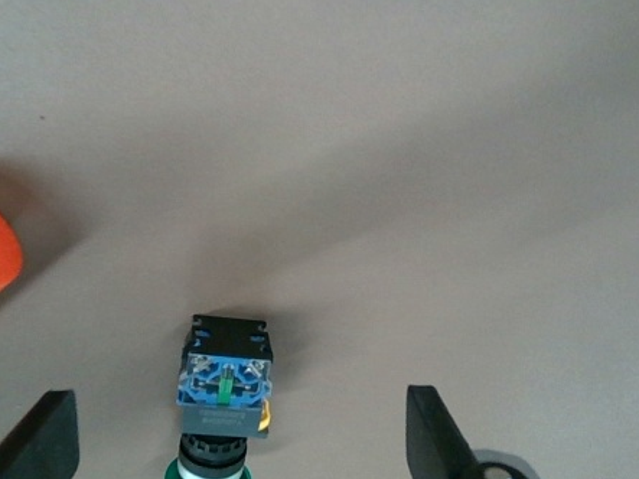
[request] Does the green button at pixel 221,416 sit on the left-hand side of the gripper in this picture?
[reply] yes
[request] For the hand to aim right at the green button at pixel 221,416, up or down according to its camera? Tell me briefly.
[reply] Camera frame says down.
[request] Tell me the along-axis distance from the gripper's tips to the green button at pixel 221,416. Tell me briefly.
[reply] 0.054 m ahead.
